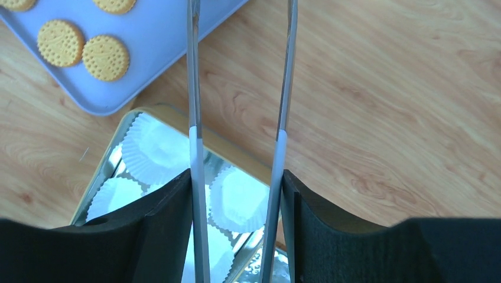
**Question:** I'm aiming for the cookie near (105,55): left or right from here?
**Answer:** left

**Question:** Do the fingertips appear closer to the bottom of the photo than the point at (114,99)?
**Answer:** yes

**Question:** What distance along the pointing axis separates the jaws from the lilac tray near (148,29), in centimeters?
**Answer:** 18.2

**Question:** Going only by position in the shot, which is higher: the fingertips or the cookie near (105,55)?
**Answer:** the cookie near (105,55)

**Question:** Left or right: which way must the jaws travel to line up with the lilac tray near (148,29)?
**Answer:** left

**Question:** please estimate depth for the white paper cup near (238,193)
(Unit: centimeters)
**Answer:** 29.3

